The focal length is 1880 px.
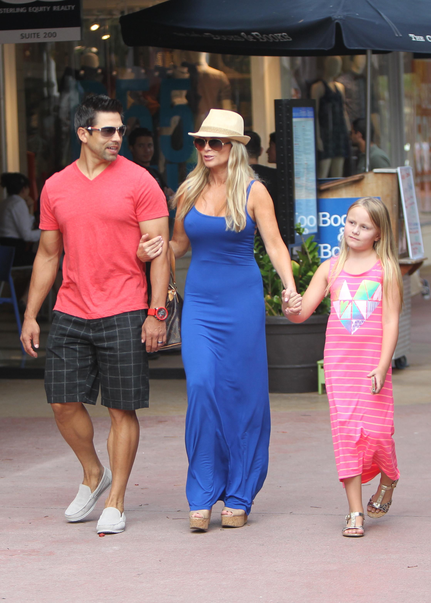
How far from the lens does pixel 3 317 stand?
24.2m

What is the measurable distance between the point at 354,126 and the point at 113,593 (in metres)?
13.6

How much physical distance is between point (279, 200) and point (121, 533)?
649 centimetres

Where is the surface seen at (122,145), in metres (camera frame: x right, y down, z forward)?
(-1.03, -1.72, 20.72)

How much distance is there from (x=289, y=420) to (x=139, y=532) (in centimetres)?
463

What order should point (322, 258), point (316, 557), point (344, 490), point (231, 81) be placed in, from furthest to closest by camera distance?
point (231, 81)
point (322, 258)
point (344, 490)
point (316, 557)

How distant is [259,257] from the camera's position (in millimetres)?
15203

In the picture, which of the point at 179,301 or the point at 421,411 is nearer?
the point at 179,301

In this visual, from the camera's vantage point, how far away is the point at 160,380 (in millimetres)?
16687

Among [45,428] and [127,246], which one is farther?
[45,428]

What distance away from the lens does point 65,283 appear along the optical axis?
29.2ft

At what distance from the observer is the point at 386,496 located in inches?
351

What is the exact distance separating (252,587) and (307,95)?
16574 mm

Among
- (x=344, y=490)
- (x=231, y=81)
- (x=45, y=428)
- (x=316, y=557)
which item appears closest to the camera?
(x=316, y=557)

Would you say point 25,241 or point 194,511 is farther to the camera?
point 25,241

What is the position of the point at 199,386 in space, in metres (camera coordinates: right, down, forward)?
(-0.07, 0.39, 8.62)

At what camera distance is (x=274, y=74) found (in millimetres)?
21656

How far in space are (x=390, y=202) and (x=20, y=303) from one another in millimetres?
7673

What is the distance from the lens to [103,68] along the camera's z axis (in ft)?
69.3

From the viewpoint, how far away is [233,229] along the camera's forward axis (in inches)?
343

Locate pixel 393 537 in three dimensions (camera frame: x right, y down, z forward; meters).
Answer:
(0.81, 1.07, 8.52)

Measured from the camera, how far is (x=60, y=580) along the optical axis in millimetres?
7602

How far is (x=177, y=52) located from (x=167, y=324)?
1201cm
